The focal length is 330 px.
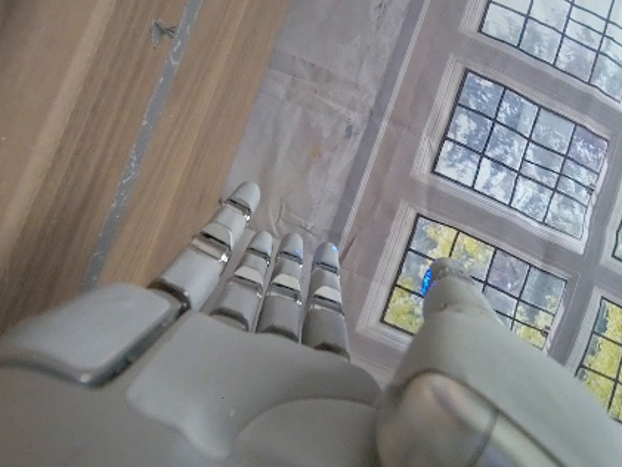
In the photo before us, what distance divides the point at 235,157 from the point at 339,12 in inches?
10.66

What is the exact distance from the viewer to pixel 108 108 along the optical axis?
192 mm

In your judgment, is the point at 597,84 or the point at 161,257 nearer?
the point at 161,257

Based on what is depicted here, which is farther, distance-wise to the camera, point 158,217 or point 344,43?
point 344,43

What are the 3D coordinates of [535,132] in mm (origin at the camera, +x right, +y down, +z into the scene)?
(355, -146, 542)

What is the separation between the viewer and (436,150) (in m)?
0.519

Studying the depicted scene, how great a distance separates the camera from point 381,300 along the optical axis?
48.6 centimetres

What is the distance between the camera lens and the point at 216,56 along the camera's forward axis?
32.3 centimetres

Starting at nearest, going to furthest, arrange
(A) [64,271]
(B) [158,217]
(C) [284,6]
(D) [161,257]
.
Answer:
(A) [64,271], (B) [158,217], (D) [161,257], (C) [284,6]

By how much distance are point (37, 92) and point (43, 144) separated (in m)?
0.022

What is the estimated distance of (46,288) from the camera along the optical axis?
18.2cm

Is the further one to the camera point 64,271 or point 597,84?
point 597,84

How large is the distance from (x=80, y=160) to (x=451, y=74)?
530 millimetres

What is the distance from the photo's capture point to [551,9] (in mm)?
562

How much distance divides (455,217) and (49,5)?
1.639ft

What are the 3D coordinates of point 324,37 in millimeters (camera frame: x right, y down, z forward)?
(20, -283, 539)

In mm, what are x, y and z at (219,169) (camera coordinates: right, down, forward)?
(-124, -78, 443)

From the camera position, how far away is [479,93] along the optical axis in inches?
21.07

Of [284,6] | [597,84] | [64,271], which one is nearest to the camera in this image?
[64,271]

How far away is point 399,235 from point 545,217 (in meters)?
0.241

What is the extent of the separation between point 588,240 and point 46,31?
0.690 m

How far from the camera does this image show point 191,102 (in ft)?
0.977

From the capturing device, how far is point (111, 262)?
0.797 feet
